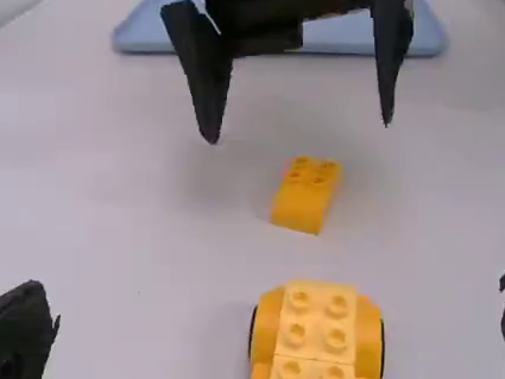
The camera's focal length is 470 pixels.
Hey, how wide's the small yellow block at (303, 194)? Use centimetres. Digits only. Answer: 3.4
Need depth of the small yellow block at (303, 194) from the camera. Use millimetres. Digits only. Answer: 289
